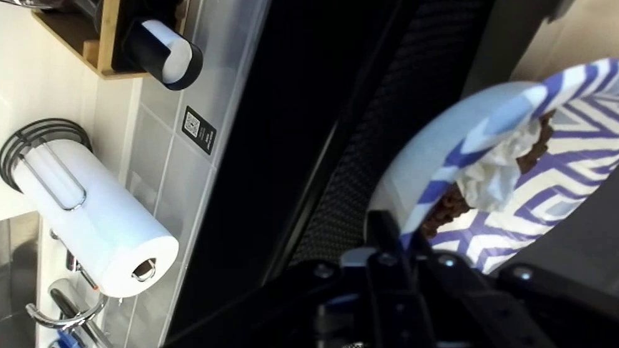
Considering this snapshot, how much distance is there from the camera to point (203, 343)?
0.09 m

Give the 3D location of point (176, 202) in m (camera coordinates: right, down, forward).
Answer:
(-0.248, 0.054, 0.852)

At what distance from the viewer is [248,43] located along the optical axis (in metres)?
0.65

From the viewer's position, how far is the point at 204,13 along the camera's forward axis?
680 millimetres

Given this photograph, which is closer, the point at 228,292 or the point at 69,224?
the point at 228,292

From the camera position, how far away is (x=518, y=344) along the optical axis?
0.282ft

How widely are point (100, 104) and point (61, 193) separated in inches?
8.80

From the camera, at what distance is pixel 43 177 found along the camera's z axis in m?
0.77

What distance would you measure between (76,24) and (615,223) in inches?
28.74

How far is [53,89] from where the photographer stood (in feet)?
2.68

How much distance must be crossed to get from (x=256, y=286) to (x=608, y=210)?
363 mm

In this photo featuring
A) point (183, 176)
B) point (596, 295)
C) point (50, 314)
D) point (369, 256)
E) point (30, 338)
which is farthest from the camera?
point (30, 338)

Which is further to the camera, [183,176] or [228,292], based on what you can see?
[183,176]

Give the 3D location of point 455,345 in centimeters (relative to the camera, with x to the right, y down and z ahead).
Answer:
(3.2, 3.7, 9.7)

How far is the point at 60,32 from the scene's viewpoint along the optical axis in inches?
26.86

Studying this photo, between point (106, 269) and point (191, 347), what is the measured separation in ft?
2.24

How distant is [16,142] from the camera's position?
2.645 ft
